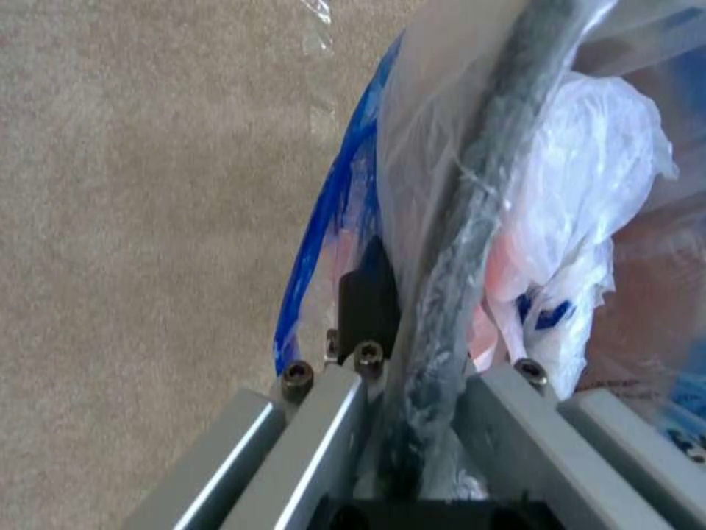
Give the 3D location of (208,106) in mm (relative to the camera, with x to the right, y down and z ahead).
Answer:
(-179, -148, 446)

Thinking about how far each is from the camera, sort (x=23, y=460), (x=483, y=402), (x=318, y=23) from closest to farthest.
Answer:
(x=483, y=402) < (x=23, y=460) < (x=318, y=23)

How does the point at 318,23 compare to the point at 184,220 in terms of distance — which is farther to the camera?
the point at 318,23

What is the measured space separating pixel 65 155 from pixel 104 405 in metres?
0.215

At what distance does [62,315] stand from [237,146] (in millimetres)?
242

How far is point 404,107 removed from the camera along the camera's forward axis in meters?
0.139

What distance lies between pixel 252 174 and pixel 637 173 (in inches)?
15.61

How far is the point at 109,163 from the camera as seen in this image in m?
0.411

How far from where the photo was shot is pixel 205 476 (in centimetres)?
7.1

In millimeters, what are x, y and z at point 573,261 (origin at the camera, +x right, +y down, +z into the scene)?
(117, -1, 189)

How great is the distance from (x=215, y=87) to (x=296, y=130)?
10.7cm

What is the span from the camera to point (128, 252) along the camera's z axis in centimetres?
41.7

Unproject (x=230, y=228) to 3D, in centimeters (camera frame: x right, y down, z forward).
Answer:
(-15.4, -3.4, 45.4)

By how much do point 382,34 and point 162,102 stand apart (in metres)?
0.306

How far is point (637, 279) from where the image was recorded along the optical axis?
0.216 m

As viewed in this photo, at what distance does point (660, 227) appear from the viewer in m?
0.206

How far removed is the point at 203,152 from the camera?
444 millimetres

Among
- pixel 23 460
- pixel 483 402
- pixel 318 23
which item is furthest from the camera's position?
pixel 318 23

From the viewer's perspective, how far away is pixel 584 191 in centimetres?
17.5

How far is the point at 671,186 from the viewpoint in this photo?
0.194 metres

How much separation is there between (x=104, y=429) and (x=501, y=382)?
0.467 meters

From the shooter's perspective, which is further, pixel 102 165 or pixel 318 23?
pixel 318 23
